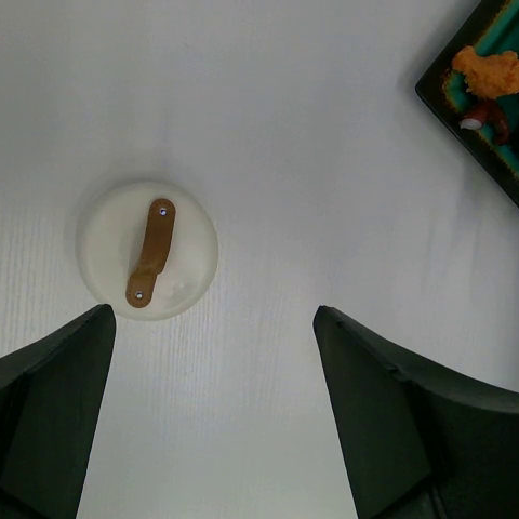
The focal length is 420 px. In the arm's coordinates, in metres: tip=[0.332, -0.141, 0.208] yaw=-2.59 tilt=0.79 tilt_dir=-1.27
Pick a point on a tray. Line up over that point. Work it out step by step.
Tray: at (498, 26)
Going straight down, the gripper lands at: (166, 268)
Gap right in the picture ≈ 0.295 m
Gap up in the picture ≈ 0.210 m
Picture right, in the arm's axes = (cos(yaw), sin(yaw)) = (cos(-2.59), sin(-2.59)) = (-0.852, -0.524)
Picture up, in the arm's axes = (-sin(yaw), cos(yaw)) = (0.524, -0.852)
Move = gap right · picture right + gap up · picture up = 0.295 · (-0.852, -0.524) + 0.210 · (0.524, -0.852) = (-0.141, -0.334) m
New position = tip + move = (0.332, -0.141) + (-0.141, -0.334) = (0.191, -0.475) m
Length of the move = √((-0.141)² + (-0.334)²) = 0.363 m
Already lined up (within 0.02 m)? 0.363 ≥ 0.02, so no
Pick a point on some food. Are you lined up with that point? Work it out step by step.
Food: at (496, 76)
Going straight down, the gripper lands at: (166, 268)
Gap right in the picture ≈ 0.271 m
Gap up in the picture ≈ 0.158 m
Picture right, in the arm's axes = (cos(yaw), sin(yaw)) = (cos(-2.59), sin(-2.59)) = (-0.852, -0.524)
Picture up, in the arm's axes = (-sin(yaw), cos(yaw)) = (0.524, -0.852)
Move = gap right · picture right + gap up · picture up = 0.271 · (-0.852, -0.524) + 0.158 · (0.524, -0.852) = (-0.148, -0.277) m
New position = tip + move = (0.332, -0.141) + (-0.148, -0.277) = (0.184, -0.418) m
Length of the move = √((-0.148)² + (-0.277)²) = 0.314 m
Lined up (within 0.02 m)? 0.314 ≥ 0.02, so no
